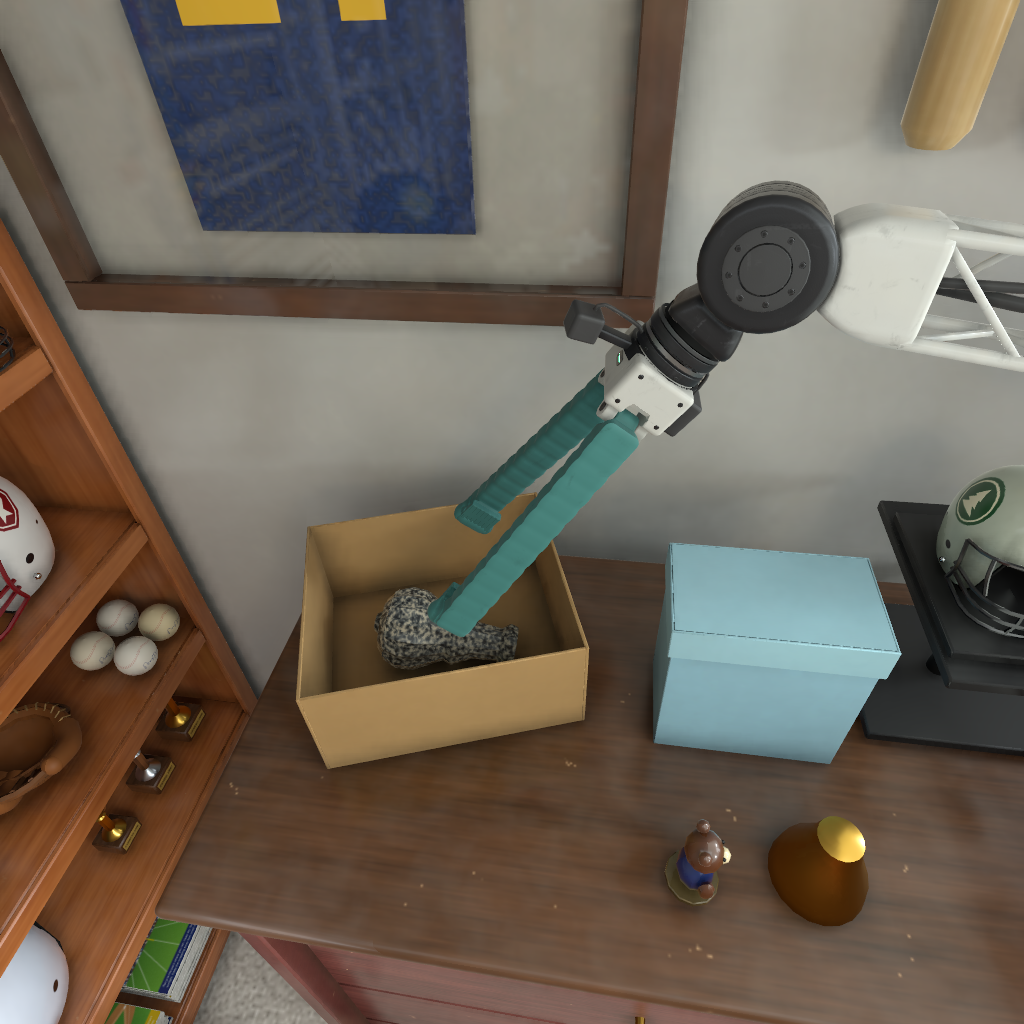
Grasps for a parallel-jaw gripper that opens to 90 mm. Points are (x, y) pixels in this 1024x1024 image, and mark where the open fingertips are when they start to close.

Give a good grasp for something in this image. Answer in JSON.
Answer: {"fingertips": [[793, 812], [878, 887]]}

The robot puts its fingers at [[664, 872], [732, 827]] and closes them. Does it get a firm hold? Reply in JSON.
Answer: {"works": true}

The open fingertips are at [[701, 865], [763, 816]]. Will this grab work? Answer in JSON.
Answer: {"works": false, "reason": "finger_hits_object"}

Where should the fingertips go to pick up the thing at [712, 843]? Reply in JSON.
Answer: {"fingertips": [[672, 838], [737, 874]]}

